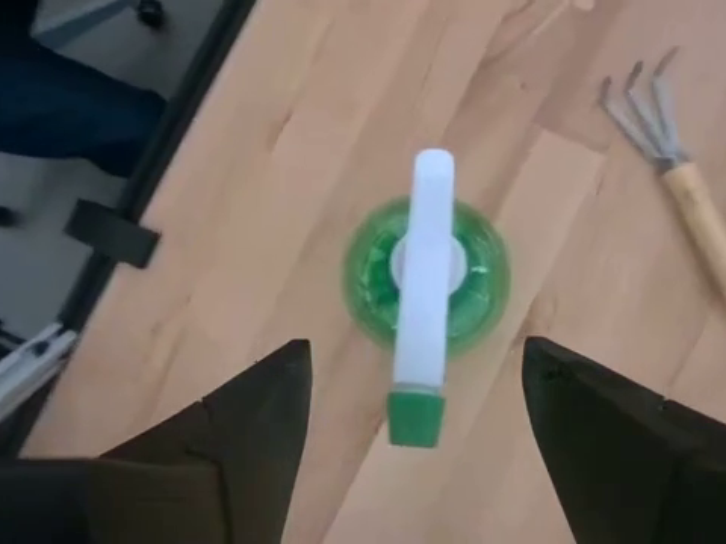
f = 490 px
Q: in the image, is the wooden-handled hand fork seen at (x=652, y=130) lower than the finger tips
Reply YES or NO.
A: NO.
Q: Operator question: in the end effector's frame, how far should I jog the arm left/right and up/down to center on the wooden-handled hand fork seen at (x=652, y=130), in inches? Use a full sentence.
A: The sideways and vertical offset from the gripper's axis to the wooden-handled hand fork seen at (x=652, y=130) is 6.1 in to the right and 1.3 in up.
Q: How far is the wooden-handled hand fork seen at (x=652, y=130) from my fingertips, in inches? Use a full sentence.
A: The distance from the fingertips to the wooden-handled hand fork seen at (x=652, y=130) is 10.3 in.
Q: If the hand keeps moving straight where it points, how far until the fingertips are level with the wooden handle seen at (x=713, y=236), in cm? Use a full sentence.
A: To be level with the wooden handle seen at (x=713, y=236), the gripper must still advance 16.3 cm.
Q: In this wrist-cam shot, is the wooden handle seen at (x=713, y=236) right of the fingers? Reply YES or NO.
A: YES
